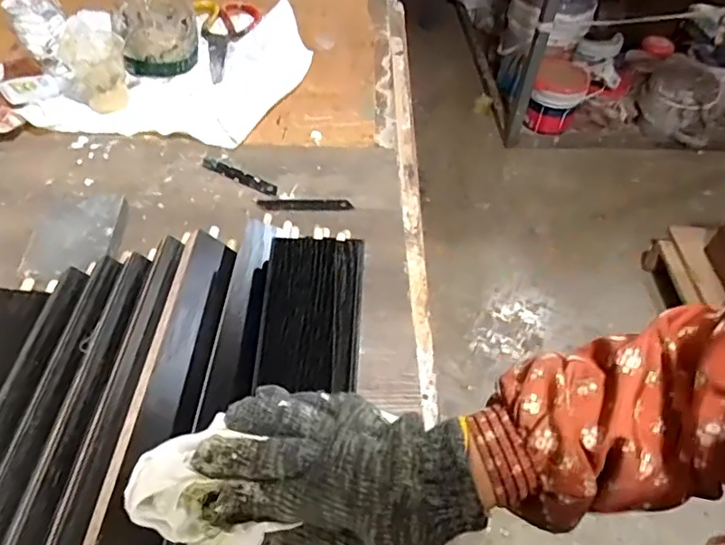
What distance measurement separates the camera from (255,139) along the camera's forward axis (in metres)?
0.64

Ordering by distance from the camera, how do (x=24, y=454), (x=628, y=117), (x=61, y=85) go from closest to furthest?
(x=24, y=454)
(x=61, y=85)
(x=628, y=117)

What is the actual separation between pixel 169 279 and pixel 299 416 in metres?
0.18

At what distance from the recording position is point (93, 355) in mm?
404

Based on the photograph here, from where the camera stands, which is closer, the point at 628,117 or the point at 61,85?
the point at 61,85

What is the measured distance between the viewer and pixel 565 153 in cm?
202.6

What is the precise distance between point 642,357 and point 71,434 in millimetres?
348

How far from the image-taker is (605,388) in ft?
1.05

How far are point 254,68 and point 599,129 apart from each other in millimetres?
1627

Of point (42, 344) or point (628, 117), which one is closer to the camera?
point (42, 344)

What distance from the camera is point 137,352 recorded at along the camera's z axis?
40.6cm

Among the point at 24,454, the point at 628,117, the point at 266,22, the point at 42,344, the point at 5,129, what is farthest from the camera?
the point at 628,117

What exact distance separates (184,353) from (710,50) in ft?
7.09

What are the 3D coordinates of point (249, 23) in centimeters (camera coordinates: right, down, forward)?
(-16.7, -36.9, 84.2)

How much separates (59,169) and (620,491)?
0.58 metres

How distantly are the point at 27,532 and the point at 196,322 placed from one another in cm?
17.0

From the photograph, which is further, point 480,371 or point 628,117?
point 628,117

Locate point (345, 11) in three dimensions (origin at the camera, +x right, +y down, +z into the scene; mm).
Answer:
(-25, -395, 862)

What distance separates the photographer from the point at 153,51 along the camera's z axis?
0.68 meters

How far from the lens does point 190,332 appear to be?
0.43 m

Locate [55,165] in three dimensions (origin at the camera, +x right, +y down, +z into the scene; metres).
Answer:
(-0.321, -0.112, 0.595)

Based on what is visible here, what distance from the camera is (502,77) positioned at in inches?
83.86

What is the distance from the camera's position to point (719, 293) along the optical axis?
1.55m
